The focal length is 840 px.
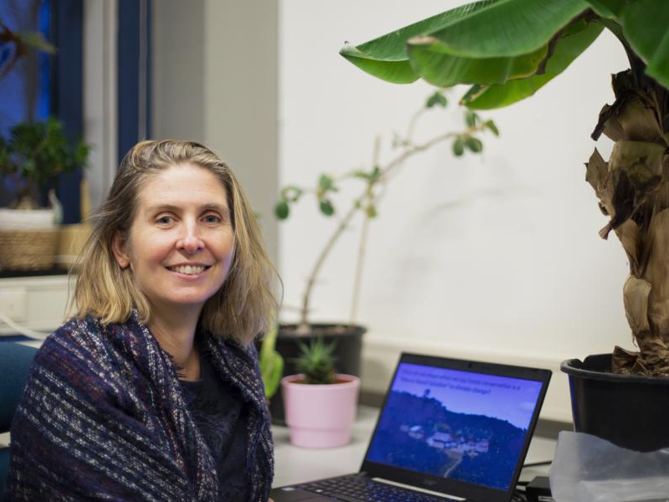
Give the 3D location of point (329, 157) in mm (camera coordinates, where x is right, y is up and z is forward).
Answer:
(-13, 216, 1935)

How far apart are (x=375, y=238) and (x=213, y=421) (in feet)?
2.54

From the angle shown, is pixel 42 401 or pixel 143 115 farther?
pixel 143 115

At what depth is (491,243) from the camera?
1656mm

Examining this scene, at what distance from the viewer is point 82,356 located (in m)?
1.03

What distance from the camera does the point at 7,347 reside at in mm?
1264

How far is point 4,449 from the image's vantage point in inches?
50.6

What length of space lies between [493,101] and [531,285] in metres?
0.48

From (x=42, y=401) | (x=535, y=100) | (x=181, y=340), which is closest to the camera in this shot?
(x=42, y=401)

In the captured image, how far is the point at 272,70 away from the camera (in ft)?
6.67

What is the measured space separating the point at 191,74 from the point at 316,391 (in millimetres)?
875

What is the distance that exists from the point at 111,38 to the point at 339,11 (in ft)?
1.96

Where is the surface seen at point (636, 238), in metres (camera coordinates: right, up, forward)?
(0.38, 0.02, 1.06)

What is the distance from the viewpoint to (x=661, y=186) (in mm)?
1040

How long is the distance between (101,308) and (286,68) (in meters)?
1.06

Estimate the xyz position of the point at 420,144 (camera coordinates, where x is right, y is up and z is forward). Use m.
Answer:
(0.18, 0.23, 1.77)

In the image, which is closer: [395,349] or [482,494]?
[482,494]

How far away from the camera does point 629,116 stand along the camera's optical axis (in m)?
1.03

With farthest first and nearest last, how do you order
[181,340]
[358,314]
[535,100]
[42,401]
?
[358,314]
[535,100]
[181,340]
[42,401]

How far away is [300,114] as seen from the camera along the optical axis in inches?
78.2

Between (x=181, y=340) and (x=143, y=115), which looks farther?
(x=143, y=115)

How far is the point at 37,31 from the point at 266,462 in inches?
53.1

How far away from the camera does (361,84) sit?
186 centimetres
